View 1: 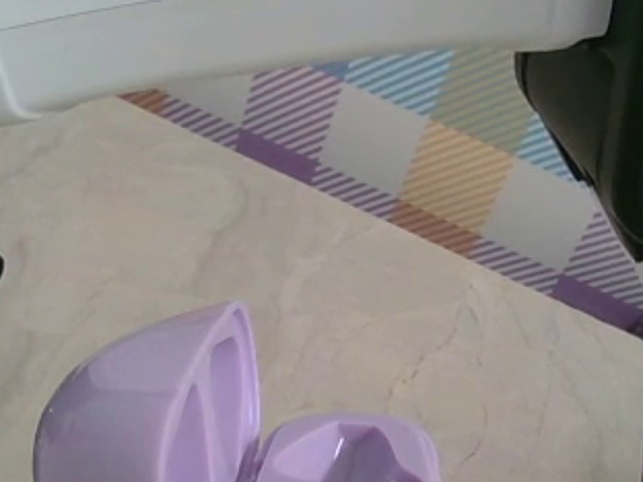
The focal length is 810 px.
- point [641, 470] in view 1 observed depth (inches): 22
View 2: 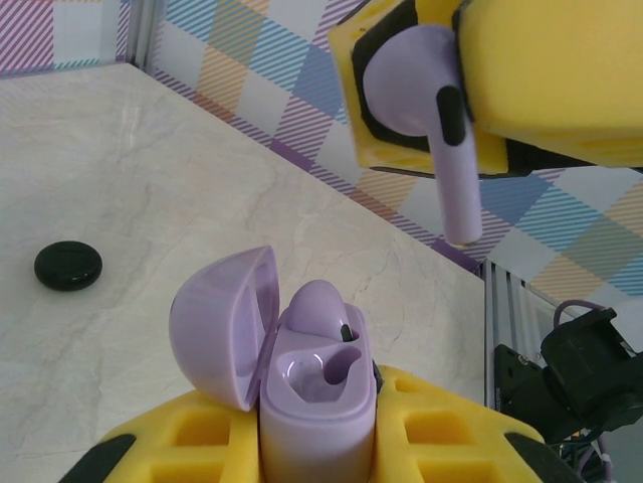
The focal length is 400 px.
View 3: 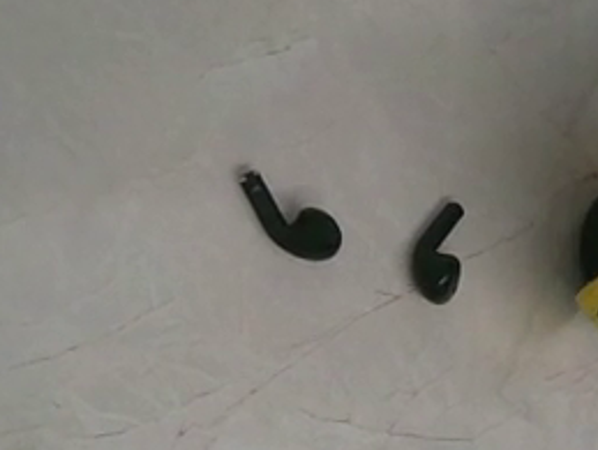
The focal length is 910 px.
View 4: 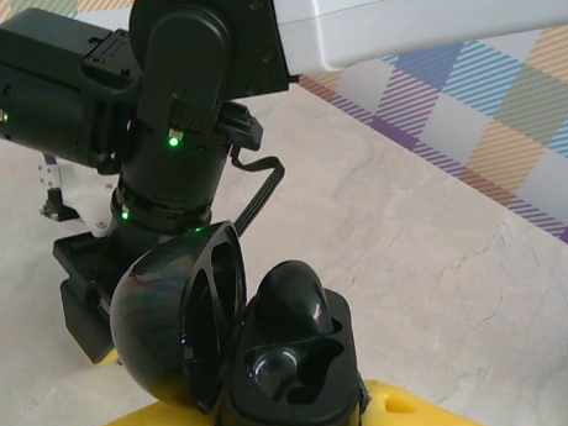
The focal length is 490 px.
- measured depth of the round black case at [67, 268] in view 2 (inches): 13
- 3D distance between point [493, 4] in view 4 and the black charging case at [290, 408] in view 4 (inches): 8
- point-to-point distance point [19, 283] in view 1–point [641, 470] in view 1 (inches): 17
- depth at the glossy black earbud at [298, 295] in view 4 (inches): 3
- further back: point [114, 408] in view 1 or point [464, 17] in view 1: point [464, 17] in view 1
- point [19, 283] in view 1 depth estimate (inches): 21
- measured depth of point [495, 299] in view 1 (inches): 27
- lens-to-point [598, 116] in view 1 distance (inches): 9
